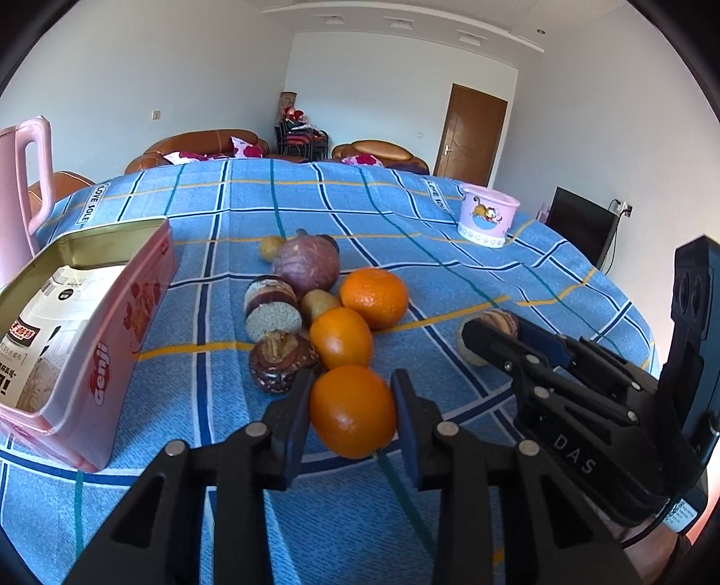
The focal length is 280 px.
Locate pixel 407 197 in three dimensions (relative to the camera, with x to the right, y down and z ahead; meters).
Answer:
(0.097, -0.192, 0.444)

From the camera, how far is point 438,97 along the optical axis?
3.04 metres

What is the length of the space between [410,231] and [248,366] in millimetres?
287

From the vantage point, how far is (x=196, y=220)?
0.29m

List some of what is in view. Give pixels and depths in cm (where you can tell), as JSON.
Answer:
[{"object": "large purple round fruit", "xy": [305, 265], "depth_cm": 17.3}, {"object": "blue checked tablecloth", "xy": [451, 279], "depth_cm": 25.3}, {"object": "open pink Genji tin", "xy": [113, 342]}, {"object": "pink cartoon tub", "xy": [488, 216], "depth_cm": 36.5}]

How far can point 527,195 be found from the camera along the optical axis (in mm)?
2730

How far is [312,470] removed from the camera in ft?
0.34

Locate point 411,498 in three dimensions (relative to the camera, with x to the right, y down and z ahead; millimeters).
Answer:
(26, 83, 97)

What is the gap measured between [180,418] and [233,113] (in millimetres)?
3776

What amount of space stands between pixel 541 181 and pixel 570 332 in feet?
11.05

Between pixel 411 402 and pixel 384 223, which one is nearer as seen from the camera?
pixel 411 402

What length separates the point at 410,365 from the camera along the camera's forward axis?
165 mm

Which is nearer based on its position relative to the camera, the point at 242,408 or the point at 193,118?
the point at 242,408

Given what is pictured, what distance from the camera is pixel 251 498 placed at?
0.05 metres

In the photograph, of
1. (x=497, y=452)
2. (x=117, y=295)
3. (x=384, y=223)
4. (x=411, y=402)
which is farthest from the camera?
(x=384, y=223)

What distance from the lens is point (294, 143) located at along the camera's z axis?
10.759 ft

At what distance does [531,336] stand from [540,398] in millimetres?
80

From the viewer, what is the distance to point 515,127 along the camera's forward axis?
2798mm
